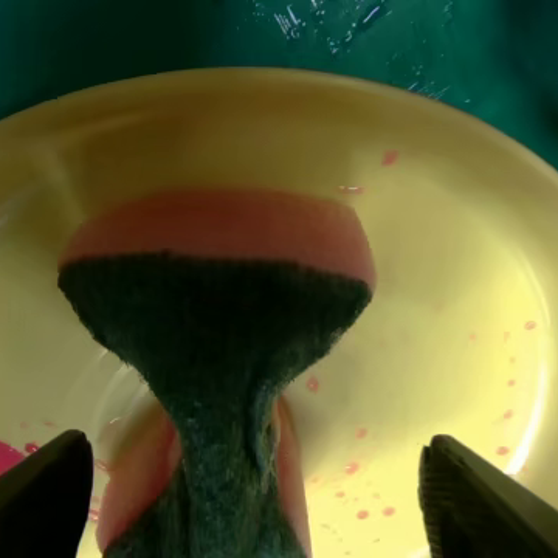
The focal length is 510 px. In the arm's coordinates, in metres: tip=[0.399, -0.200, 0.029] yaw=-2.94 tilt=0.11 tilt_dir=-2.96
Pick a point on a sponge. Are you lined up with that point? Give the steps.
Sponge: pixel (219, 278)
Going straight down, the gripper lands at: (252, 458)
Error right in the image ~ -0.005 m
Error up in the image ~ 0.039 m
Image right, in the arm's axes = (cos(yaw), sin(yaw)) = (cos(-2.94), sin(-2.94)) = (-0.980, -0.200)
Image up, in the arm's axes = (-sin(yaw), cos(yaw)) = (0.200, -0.980)
Move = error right * image right + error up * image up = -0.005 * (-0.980, -0.200) + 0.039 * (0.200, -0.980) = (0.013, -0.037) m
New position = tip + move = (0.399, -0.200) + (0.013, -0.037) = (0.412, -0.237) m
Length of the move = sqrt(0.013**2 + (-0.037)**2) = 0.039 m
Lined up (within 0.02 m)? 0.039 >= 0.02, so no
